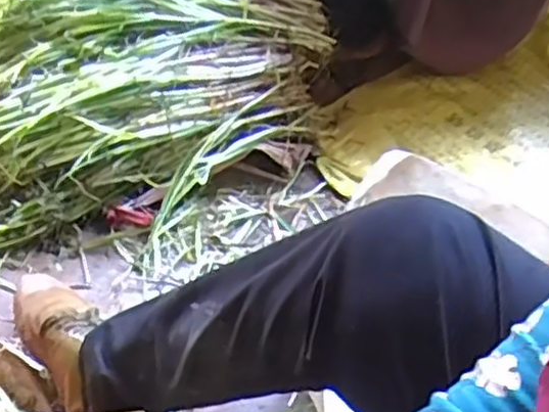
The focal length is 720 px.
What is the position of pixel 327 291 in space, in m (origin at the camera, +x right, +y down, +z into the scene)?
(0.037, 0.061, 0.505)

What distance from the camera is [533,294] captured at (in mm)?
504

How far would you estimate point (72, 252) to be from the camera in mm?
970

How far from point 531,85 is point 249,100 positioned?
0.56m

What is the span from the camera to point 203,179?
101.2cm

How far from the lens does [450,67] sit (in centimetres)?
136.7

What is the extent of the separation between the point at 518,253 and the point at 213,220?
0.56 m

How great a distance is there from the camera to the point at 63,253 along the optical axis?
969mm

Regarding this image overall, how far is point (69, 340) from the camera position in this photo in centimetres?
76.3

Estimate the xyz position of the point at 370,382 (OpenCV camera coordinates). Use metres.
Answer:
(0.070, 0.130, 0.522)

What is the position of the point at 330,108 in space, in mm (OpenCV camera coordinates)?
(91, -158, 1188)

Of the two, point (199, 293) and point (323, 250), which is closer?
point (323, 250)

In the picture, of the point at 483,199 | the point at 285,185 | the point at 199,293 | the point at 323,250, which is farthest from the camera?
the point at 285,185

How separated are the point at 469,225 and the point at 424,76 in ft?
2.60

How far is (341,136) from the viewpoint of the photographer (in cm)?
116.8

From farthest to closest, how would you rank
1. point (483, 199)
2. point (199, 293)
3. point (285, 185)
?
1. point (285, 185)
2. point (483, 199)
3. point (199, 293)

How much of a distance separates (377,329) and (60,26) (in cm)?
72.2

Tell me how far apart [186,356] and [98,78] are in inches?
18.08

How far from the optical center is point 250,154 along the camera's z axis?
3.476 ft

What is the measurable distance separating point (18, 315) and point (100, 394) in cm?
18.3

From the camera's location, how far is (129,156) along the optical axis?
38.82 inches

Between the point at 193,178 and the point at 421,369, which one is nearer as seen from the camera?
the point at 421,369

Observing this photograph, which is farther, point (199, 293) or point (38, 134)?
point (38, 134)
